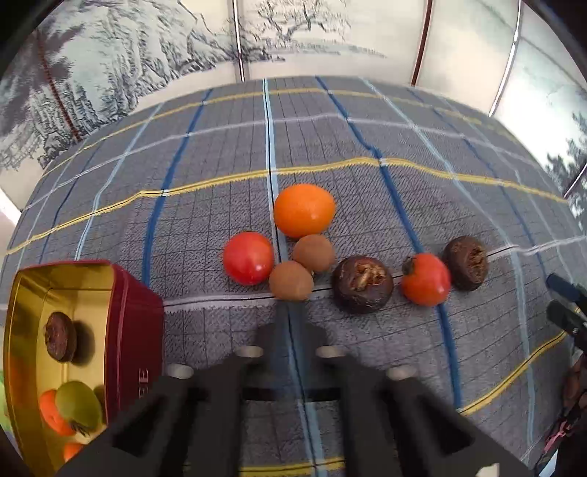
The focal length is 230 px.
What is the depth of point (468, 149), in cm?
24.2
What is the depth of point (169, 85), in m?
0.383
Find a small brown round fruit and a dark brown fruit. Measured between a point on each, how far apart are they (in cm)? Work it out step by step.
Small brown round fruit: at (290, 280), depth ≈ 12.2 cm
Dark brown fruit: at (361, 280), depth ≈ 11.9 cm
Gap across the image ≈ 3.9 cm
Depth gap = 12.2 − 11.9 = 0.3 cm
Distance = √(gap across the image² + depth gap²) = √(3.9² + 0.3²) = 3.9 cm
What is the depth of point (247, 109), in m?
0.270
